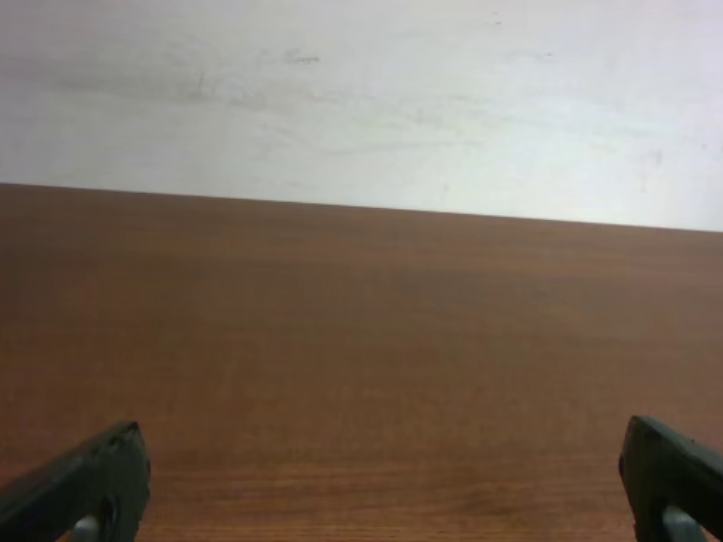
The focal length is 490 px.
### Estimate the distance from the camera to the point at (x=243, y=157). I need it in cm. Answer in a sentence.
Its depth is about 59.6 centimetres.

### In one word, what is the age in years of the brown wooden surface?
Indeterminable

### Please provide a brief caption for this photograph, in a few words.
Brown wooden surface against a pale, marked background

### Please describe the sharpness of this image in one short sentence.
The image is somewhat soft, with fine details appearing slightly blurred.

